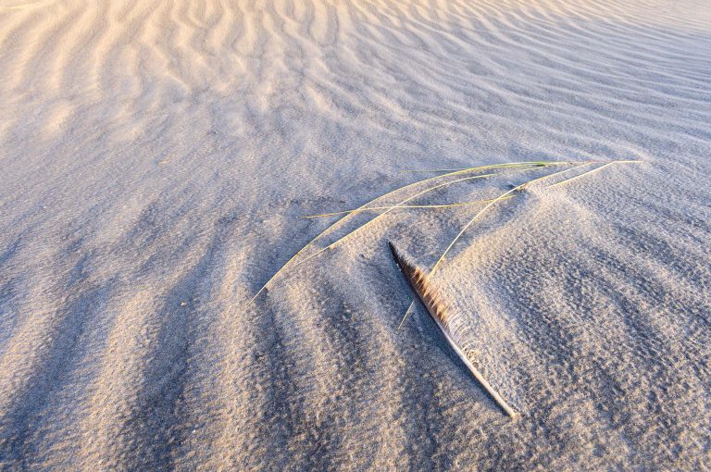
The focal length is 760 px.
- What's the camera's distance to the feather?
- around 24.8 inches
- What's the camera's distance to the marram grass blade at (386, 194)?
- around 33.0 inches
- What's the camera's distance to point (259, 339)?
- around 24.6 inches
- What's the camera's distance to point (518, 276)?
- around 27.0 inches
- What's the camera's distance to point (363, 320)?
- around 25.2 inches
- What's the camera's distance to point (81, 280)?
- around 27.6 inches
